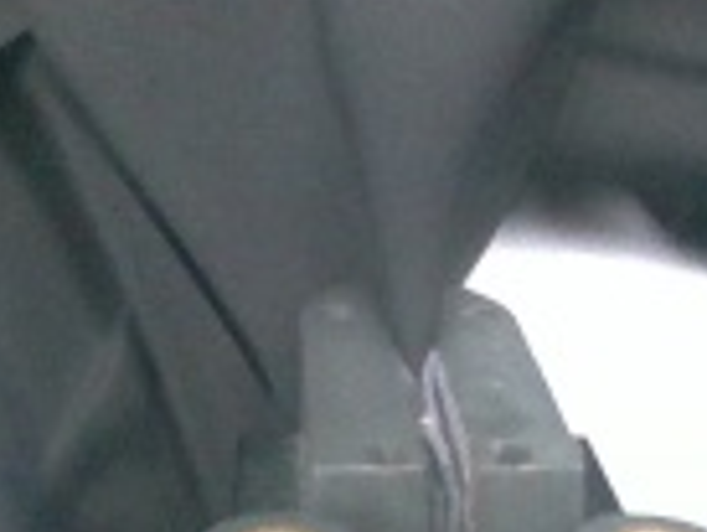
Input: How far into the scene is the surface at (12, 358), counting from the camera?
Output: Along the camera's viewing axis, the surface at (12, 358) is 116 millimeters out.
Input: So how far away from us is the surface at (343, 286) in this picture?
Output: Along the camera's viewing axis, the surface at (343, 286) is 108 millimeters out.
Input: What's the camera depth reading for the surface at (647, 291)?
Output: From the viewpoint of this photo, the surface at (647, 291) is 119 millimeters away.
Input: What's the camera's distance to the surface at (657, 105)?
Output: The depth of the surface at (657, 105) is 130 millimeters.
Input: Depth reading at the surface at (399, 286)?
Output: The scene depth at the surface at (399, 286) is 100 millimeters.
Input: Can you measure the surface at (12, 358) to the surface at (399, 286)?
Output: Measured point to point, the surface at (12, 358) and the surface at (399, 286) are 44 millimeters apart.
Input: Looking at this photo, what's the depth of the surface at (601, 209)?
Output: From the viewpoint of this photo, the surface at (601, 209) is 127 millimeters away.
